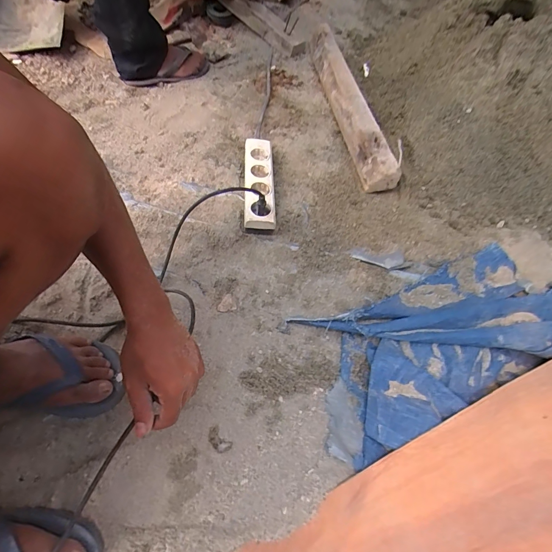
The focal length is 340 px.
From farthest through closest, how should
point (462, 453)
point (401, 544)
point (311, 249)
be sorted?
point (311, 249) → point (462, 453) → point (401, 544)

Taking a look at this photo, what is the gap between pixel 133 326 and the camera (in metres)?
0.354

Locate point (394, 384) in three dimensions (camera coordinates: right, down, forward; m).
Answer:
(0.187, 0.171, 0.529)

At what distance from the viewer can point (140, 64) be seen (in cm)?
84.0

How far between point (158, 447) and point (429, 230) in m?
0.624

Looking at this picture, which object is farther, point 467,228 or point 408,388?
point 467,228

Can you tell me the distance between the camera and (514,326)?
57.8cm

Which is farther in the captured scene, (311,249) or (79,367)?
(311,249)

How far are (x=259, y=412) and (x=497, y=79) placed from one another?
2.628ft

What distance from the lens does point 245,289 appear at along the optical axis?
604mm

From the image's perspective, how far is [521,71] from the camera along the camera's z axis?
0.665 metres

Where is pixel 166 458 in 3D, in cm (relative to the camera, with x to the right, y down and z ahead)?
(-14.5, 24.2, 44.6)

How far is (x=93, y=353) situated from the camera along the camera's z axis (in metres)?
0.496

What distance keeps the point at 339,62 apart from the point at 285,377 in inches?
31.87

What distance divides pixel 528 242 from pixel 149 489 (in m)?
0.804

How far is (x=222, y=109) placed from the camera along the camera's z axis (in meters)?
0.832

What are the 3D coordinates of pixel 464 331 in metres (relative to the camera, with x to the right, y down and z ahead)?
(0.323, 0.095, 0.577)

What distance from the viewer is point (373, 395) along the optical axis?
515 millimetres

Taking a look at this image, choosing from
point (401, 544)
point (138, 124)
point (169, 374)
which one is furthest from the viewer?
point (138, 124)

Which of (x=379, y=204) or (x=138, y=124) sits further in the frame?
(x=138, y=124)

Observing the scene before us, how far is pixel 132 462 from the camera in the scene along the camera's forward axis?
17.52 inches

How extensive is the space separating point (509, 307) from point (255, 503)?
53.4 centimetres

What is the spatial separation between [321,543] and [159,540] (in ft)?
0.646
